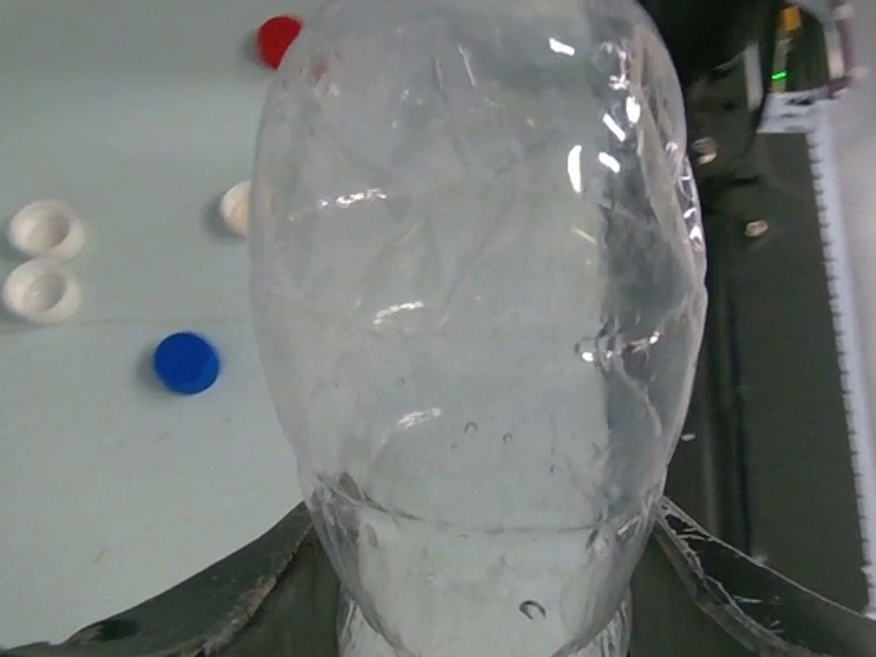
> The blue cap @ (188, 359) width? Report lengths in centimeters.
3.2 centimeters
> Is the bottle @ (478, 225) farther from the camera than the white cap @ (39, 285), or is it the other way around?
the white cap
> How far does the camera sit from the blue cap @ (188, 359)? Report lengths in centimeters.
35.5 centimeters
